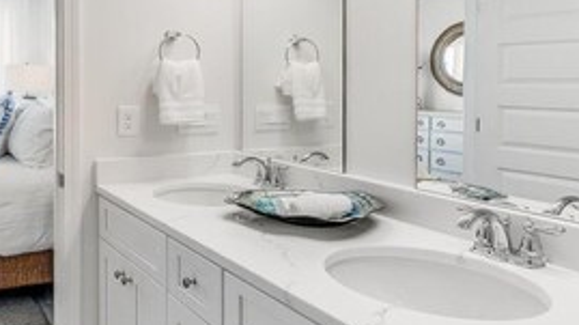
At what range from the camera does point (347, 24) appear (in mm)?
1991

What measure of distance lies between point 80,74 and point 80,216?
1.80ft

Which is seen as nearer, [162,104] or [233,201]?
[233,201]

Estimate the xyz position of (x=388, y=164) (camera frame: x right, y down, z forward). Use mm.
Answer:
(293, -2, 1893)

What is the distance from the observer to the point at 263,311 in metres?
1.31

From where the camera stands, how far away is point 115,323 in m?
2.14

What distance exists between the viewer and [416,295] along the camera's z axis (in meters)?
1.52

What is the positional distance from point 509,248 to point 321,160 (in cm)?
82

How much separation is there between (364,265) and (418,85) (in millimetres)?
567

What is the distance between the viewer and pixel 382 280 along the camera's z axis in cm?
153

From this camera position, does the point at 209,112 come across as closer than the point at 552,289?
No

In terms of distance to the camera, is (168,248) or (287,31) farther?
(287,31)

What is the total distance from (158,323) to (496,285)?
95 centimetres

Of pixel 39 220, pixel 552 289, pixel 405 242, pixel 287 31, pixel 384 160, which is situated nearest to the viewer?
pixel 552 289

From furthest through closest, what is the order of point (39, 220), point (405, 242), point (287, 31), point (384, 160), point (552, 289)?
point (39, 220)
point (287, 31)
point (384, 160)
point (405, 242)
point (552, 289)

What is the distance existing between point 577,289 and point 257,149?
1.40 m

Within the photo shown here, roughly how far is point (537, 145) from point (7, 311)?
2.76 metres

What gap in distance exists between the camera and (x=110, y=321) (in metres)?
2.18

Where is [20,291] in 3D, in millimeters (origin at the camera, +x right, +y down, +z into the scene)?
(-1559, 736, 3387)

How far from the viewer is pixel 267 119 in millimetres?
2391

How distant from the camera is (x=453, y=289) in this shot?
4.85 feet

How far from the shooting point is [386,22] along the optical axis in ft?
6.04

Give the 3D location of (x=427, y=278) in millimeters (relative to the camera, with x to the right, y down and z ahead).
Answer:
(317, 267, 1510)
